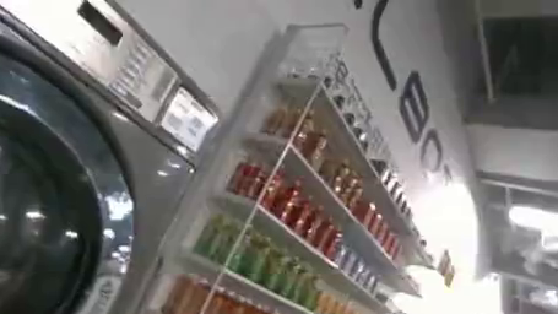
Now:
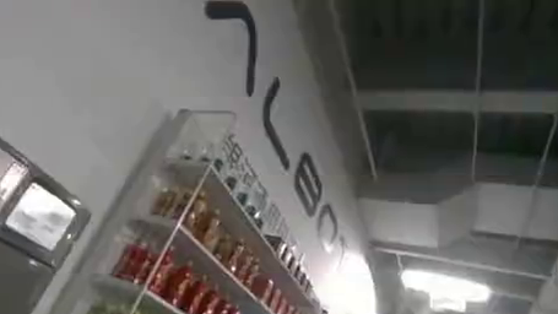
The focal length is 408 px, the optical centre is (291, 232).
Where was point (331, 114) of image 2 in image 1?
[446, 27]
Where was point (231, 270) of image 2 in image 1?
[335, 192]
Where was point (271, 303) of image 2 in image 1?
[372, 228]
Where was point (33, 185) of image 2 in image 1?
[181, 90]
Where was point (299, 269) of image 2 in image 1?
[401, 196]
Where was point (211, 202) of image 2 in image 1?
[319, 122]
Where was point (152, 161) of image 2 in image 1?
[262, 79]
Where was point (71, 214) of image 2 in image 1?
[210, 119]
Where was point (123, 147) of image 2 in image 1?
[236, 67]
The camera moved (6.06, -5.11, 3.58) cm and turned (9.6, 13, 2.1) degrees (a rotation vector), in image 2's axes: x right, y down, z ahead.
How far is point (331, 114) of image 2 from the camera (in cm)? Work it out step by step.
Same point in image 1: (446, 27)
Lens distortion: small
With the camera's turn undone = (446, 27) rotated by (-9.6, -13, -2.1) degrees = (335, 112)
Shift in x = 335 - 331 = 4 px, too small to triangulate
Estimated depth ~ 413.2 cm
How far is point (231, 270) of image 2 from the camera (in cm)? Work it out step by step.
Same point in image 1: (335, 192)
Lens distortion: small
With the camera's turn undone = (335, 192) rotated by (-9.6, -13, -2.1) degrees = (242, 261)
Shift in x = 242 - 231 = 11 px
Pixels from centre = 242 - 291 = -49 px
Depth = (focal length * move right - pixels from centre * move ahead) / shift = (408 * 6.06 - (-49) * 3.58) / 11 = (2472.48 - (-175.42)) / 11 = 2647.9 / 11 = 240.7 cm
